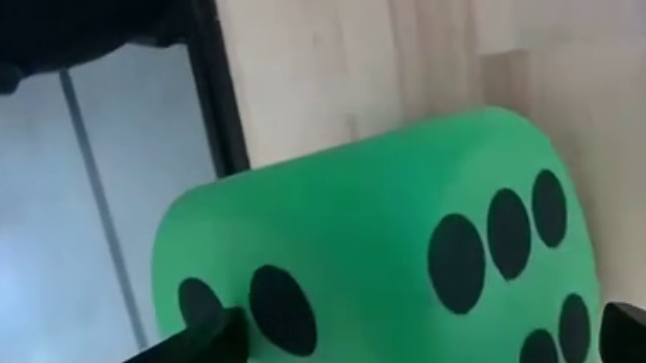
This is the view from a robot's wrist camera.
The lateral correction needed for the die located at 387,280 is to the left.
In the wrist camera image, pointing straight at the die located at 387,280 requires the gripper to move up.
